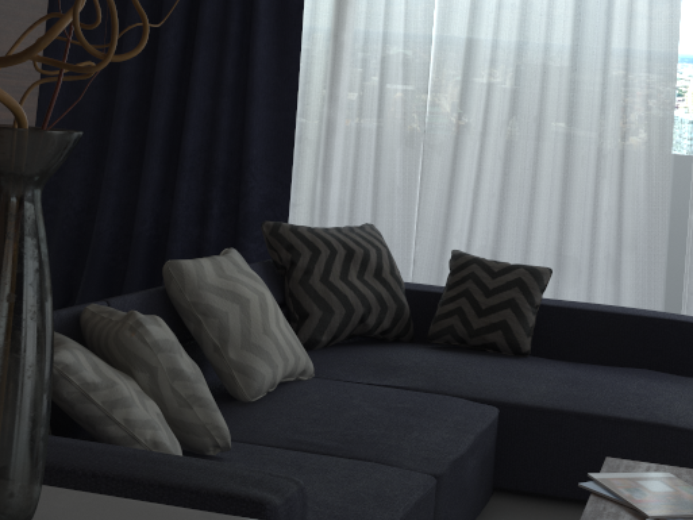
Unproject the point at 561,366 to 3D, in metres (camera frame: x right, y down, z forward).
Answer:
(0.77, 0.38, 4.31)

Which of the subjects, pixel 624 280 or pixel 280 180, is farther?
pixel 280 180

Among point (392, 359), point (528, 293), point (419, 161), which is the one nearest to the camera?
point (392, 359)

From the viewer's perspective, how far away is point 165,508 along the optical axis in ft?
3.85

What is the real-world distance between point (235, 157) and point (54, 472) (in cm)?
356

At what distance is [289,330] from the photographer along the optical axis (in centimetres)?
381

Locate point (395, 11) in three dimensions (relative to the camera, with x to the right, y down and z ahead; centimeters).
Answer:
(21, -112, 536)

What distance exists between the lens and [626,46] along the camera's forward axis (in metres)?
5.02

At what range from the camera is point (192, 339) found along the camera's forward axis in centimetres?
375

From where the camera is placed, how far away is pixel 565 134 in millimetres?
5147

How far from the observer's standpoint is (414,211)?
5.42m

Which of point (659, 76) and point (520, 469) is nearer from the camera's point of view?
point (520, 469)

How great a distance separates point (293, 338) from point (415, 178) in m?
1.76

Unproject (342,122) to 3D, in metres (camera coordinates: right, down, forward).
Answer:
(-0.02, -0.63, 5.50)

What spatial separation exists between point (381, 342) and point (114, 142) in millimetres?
1834

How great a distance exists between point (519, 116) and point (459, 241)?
0.62m

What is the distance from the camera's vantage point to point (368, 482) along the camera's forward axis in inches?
113

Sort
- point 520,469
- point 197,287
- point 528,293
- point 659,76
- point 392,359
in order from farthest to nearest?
point 659,76, point 528,293, point 392,359, point 520,469, point 197,287

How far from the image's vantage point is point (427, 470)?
3.08 meters

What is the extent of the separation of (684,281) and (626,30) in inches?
44.4

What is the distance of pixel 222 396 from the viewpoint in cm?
360

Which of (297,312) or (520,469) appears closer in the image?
(520,469)

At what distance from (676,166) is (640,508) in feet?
9.14
